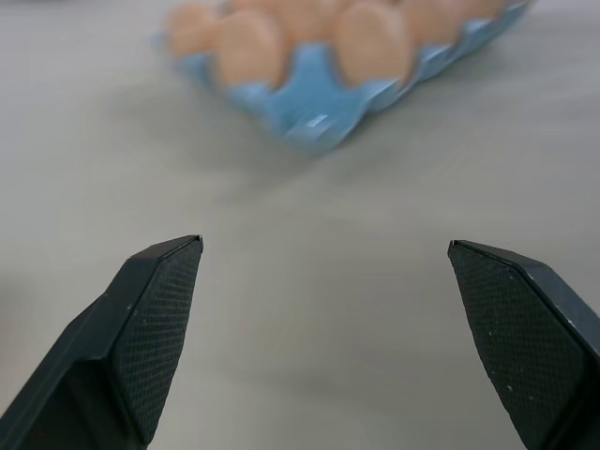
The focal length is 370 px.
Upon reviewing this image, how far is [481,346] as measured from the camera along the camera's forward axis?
8.5cm

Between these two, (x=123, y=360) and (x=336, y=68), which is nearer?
(x=123, y=360)

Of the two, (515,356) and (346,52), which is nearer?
(515,356)

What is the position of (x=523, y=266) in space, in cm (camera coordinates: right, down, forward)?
(4.5, 0.8, 7.4)

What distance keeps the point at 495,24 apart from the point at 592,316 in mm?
223

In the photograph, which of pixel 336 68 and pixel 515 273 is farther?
pixel 336 68

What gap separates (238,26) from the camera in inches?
7.97

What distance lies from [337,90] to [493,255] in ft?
0.436

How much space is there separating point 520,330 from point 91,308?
8.0 centimetres

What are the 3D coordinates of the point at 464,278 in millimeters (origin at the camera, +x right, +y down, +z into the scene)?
(42, 13, 94)

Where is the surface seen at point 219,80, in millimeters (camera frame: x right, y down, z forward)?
(-48, -87, 219)

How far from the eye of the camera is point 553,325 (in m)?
0.063

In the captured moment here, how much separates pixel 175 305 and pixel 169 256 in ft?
0.037

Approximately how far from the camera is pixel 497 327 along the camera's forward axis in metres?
0.079

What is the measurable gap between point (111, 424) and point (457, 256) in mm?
86

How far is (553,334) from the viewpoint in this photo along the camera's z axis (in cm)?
6.3

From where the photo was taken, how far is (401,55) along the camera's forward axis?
0.194 metres

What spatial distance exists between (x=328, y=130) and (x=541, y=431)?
14.7 centimetres

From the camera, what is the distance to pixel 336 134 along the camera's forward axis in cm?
18.2

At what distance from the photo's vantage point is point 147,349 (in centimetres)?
6.7

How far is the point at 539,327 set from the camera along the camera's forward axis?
66 millimetres

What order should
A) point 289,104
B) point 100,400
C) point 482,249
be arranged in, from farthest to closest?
point 289,104 → point 482,249 → point 100,400

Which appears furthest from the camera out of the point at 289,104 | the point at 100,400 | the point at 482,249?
the point at 289,104
